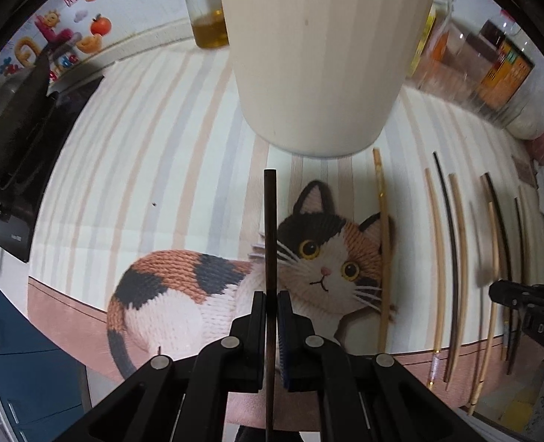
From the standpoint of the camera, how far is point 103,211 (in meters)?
0.185

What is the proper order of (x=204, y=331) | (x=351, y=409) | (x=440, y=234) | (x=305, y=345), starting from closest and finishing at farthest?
(x=351, y=409)
(x=305, y=345)
(x=204, y=331)
(x=440, y=234)

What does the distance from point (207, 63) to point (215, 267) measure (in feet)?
0.942

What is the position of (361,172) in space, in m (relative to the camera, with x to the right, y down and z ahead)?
(0.084, -0.046, 0.199)

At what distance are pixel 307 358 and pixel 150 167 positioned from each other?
0.216 meters

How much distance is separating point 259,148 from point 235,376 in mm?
186

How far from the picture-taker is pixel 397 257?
170 millimetres

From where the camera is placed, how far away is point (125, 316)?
14.9cm

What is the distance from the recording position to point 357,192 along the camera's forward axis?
0.191 meters

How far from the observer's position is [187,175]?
19.6 cm

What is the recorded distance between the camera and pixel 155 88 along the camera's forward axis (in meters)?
0.255

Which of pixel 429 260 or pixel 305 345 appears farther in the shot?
pixel 429 260

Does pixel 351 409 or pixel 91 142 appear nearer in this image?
pixel 351 409

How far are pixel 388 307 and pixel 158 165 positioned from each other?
0.809 feet

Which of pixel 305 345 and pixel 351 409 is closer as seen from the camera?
pixel 351 409

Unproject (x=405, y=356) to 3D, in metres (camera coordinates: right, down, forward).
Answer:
(0.113, 0.110, 0.139)

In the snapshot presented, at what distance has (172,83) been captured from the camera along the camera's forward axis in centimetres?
25.3

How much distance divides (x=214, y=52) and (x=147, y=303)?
350 millimetres

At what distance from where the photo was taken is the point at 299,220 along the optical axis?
18.0 cm

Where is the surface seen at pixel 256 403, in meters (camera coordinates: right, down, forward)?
(-0.011, 0.132, 0.124)

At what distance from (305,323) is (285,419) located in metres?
0.110

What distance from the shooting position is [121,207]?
186mm

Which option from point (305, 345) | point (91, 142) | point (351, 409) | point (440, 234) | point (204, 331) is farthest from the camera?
point (91, 142)
